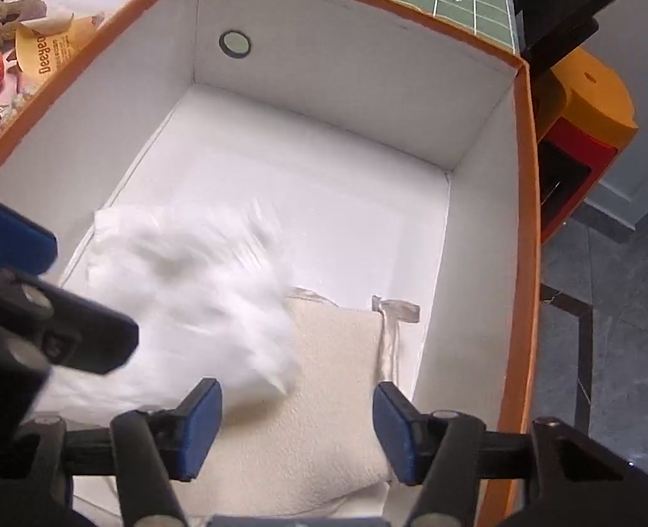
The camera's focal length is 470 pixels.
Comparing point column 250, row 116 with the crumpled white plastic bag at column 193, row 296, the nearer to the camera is the crumpled white plastic bag at column 193, row 296.
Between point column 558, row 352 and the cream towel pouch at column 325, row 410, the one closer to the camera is the cream towel pouch at column 325, row 410.
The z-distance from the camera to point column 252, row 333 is 18.1 cm.
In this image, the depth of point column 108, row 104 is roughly 21.6 cm.
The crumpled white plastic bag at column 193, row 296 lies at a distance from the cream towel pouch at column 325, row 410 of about 8.0 cm.
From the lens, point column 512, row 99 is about 24.8 cm away.
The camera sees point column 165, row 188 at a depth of 27.9 cm.
